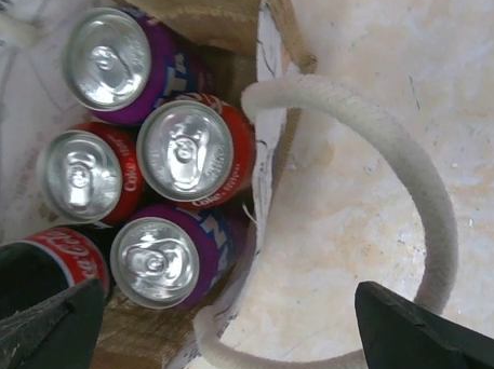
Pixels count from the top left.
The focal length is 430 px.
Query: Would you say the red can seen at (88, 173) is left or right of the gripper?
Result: Left.
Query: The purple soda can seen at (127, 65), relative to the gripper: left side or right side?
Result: Left.
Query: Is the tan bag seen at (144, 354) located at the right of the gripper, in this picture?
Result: Nope.
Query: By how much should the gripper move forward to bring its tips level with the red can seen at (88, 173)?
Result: Around 10.1 cm.
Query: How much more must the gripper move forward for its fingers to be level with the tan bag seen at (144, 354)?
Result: Around 1.9 cm.
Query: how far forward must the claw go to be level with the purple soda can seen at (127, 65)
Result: Around 13.5 cm.
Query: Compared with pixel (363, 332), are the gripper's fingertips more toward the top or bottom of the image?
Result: Top.
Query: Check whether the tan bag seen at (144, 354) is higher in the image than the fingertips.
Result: Nope.
